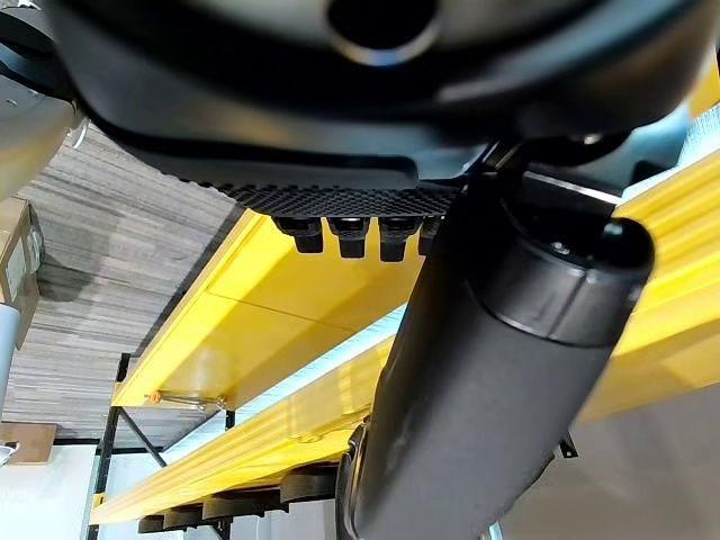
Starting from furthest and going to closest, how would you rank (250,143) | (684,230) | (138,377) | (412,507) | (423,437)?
1. (138,377)
2. (684,230)
3. (412,507)
4. (423,437)
5. (250,143)

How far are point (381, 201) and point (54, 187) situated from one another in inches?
35.24

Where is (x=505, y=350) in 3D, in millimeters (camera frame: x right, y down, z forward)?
(26, 14, 69)

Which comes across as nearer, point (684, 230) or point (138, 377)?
point (684, 230)

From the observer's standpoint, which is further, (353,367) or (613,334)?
(353,367)

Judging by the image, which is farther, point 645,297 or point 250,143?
point 645,297

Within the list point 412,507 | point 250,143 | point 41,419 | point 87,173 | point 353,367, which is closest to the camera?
point 250,143

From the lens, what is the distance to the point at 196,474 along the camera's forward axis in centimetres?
51.1

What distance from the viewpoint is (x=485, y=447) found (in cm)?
8.8

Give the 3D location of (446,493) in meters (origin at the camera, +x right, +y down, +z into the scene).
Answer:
(0.021, 0.064, 0.103)

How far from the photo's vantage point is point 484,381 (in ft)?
0.243

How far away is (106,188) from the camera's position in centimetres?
69.4

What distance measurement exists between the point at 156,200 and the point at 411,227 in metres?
0.797

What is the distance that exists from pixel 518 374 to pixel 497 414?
14mm

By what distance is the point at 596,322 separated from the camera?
63 mm

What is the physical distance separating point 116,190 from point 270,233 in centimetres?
38.2

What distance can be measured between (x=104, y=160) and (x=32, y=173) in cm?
48.8

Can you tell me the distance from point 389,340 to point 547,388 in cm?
21.7

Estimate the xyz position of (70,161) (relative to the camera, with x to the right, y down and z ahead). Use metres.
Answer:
(-0.575, -0.228, 0.636)

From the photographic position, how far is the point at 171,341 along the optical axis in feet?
2.789

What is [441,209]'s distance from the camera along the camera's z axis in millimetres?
78

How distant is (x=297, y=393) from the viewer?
362 millimetres

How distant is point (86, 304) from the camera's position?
0.966 meters
